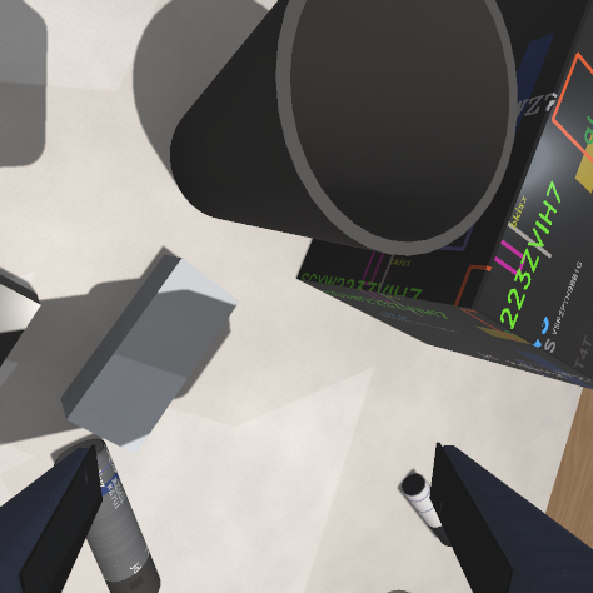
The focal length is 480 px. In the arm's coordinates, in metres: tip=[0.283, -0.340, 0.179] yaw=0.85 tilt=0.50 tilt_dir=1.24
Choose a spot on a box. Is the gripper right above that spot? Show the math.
Box: at (552, 209)
Spot straight below the gripper: (161, 371)
Offset right in the picture ≈ 0.098 m
Offset up in the picture ≈ 0.055 m
Picture right, in the arm's axes = (cos(yaw), sin(yaw)) = (cos(0.85), sin(0.85)) = (0.660, 0.751)
Picture up, in the arm's axes = (-sin(yaw), cos(yaw)) = (-0.751, 0.660)
Move = offset right × picture right + offset up × picture up = 0.098 × (0.660, 0.751) + 0.055 × (-0.751, 0.660) = (0.023, 0.110) m
Goal = tip + move = (0.283, -0.340) + (0.023, 0.110) = (0.306, -0.230) m
Distance to move = √(0.023² + 0.110²) = 0.112 m
Lined up (within 0.02 m)? 0.112 ≥ 0.02, so no
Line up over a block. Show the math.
Block: at (148, 354)
Spot straight below the gripper: (161, 371)
Offset right in the picture ≈ -0.005 m
Offset up in the picture ≈ 0.007 m
Picture right, in the arm's axes = (cos(yaw), sin(yaw)) = (cos(0.85), sin(0.85)) = (0.660, 0.751)
Picture up, in the arm's axes = (-sin(yaw), cos(yaw)) = (-0.751, 0.660)
Move = offset right × picture right + offset up × picture up = -0.005 × (0.660, 0.751) + 0.007 × (-0.751, 0.660) = (-0.009, 0.001) m
Goal = tip + move = (0.283, -0.340) + (-0.009, 0.001) = (0.274, -0.339) m
Distance to move = √((-0.009)² + 0.001²) = 0.009 m
Lined up before moving (within 0.02 m)? 0.009 < 0.02, so yes
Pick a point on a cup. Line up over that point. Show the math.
Cup: at (363, 123)
Spot straight below the gripper: (161, 371)
Offset right in the picture ≈ 0.060 m
Offset up in the picture ≈ 0.083 m
Picture right, in the arm's axes = (cos(yaw), sin(yaw)) = (cos(0.85), sin(0.85)) = (0.660, 0.751)
Picture up, in the arm's axes = (-sin(yaw), cos(yaw)) = (-0.751, 0.660)
Move = offset right × picture right + offset up × picture up = 0.060 × (0.660, 0.751) + 0.083 × (-0.751, 0.660) = (-0.023, 0.100) m
Goal = tip + move = (0.283, -0.340) + (-0.023, 0.100) = (0.260, -0.240) m
Distance to move = √((-0.023)² + 0.100²) = 0.103 m
Lined up before moving (within 0.02 m)? 0.103 ≥ 0.02, so no
